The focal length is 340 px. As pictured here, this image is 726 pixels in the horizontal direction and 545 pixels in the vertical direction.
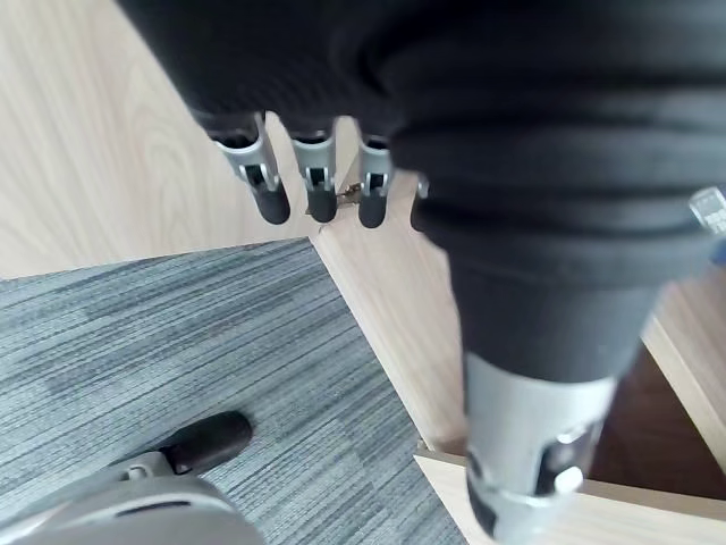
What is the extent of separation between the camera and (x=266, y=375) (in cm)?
54.6

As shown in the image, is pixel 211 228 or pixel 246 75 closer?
pixel 246 75

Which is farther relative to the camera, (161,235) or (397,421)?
(397,421)

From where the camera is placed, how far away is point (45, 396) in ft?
1.45

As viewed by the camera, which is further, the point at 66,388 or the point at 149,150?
the point at 66,388

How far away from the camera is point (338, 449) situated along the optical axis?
1.814 ft

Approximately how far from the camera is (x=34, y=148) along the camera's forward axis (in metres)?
0.24

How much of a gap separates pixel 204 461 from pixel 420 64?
0.56 metres

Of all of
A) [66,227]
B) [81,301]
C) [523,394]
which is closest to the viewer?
[523,394]

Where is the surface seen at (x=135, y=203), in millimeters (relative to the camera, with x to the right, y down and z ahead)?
(-236, -77, 345)

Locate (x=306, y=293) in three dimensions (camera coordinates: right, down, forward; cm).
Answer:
(-11.6, 2.2, 61.4)

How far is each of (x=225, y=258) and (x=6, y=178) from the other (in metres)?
0.32

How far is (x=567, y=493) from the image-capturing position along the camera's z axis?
2.90 inches

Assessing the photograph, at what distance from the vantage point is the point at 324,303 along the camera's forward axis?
0.62 m

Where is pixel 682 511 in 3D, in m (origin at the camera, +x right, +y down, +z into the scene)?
(0.233, 0.173, 0.251)

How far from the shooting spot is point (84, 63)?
0.20m

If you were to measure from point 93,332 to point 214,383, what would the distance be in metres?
0.18

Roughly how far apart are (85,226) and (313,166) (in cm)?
33.4

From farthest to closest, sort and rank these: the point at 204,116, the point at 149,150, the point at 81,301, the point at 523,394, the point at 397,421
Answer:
the point at 397,421
the point at 81,301
the point at 149,150
the point at 204,116
the point at 523,394

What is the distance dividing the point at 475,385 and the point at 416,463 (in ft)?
2.00

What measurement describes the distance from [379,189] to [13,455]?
574mm

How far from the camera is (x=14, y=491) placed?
0.40m

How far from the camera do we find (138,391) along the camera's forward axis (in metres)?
0.48
